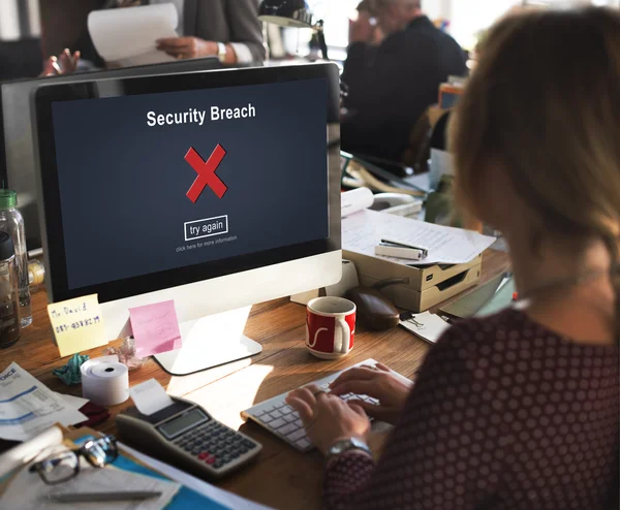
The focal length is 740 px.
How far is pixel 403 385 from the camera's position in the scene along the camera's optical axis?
116cm

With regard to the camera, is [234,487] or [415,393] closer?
[415,393]

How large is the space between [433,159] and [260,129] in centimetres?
101

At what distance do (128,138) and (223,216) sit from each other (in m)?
0.22

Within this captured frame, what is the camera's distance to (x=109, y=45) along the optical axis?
227cm

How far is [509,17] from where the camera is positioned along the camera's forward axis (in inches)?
29.6

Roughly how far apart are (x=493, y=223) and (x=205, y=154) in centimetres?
59

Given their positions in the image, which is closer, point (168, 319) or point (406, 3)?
point (168, 319)

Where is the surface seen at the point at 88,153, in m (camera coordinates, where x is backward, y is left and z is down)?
(-1.12, 0.34, -0.15)

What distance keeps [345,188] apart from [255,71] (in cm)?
99

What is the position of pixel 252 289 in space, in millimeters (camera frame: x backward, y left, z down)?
(-1357, 105, 63)

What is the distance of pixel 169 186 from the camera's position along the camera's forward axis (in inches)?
47.8

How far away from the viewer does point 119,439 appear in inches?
42.5

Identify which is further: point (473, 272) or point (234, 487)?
point (473, 272)

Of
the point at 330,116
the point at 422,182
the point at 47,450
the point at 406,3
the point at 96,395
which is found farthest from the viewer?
the point at 406,3

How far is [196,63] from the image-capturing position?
1590 mm

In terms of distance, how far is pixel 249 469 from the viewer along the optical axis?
102cm

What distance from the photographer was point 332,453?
0.98 meters

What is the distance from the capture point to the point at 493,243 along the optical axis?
74.4 inches

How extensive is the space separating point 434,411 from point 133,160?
647mm

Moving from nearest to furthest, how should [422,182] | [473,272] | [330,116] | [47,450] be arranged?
[47,450] < [330,116] < [473,272] < [422,182]

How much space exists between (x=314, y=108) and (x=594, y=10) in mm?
686

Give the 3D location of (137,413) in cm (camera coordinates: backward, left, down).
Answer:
(-107, 25, 23)
